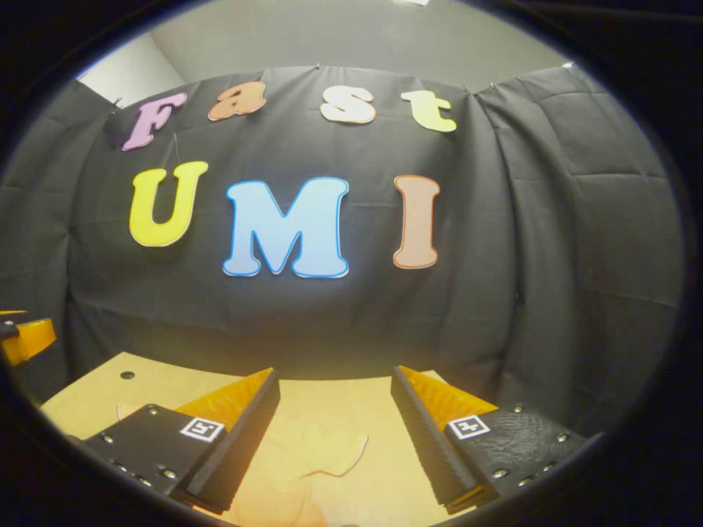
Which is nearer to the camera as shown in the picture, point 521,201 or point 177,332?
point 177,332

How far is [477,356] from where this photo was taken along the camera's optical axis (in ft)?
1.984

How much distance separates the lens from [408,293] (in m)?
0.658

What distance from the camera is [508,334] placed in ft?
1.956

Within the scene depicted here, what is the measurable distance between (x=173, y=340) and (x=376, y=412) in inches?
24.92

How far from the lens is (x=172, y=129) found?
0.599 m

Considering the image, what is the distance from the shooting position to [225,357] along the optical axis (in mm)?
565

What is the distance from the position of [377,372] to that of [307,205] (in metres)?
0.600

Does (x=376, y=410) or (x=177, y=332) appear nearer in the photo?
(x=376, y=410)

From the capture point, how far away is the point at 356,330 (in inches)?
24.87

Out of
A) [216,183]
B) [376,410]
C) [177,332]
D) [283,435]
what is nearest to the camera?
[283,435]

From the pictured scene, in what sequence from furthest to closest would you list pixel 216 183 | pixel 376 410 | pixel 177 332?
pixel 216 183, pixel 177 332, pixel 376 410

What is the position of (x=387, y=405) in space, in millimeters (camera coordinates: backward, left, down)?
(-487, -99, 406)

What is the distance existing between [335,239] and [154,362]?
2.523ft

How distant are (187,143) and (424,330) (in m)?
1.124

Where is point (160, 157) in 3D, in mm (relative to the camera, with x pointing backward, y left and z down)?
(-581, 722, -479)

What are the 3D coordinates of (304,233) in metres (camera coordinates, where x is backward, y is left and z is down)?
(-0.628, 0.128, -0.093)

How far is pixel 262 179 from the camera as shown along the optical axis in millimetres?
645

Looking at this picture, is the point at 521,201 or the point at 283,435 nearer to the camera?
the point at 283,435

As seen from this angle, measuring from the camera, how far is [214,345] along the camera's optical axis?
560 mm

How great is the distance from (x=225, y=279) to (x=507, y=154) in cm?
126.6

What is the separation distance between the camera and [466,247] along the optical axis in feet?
2.247

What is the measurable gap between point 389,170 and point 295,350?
694mm
